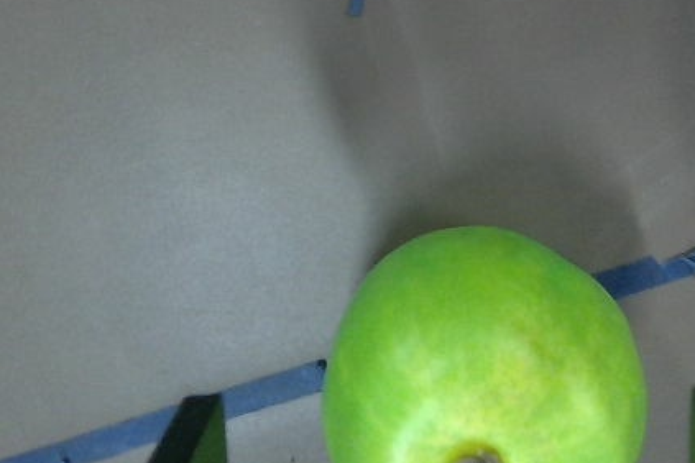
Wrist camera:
the green apple distance from lens = 16 centimeters
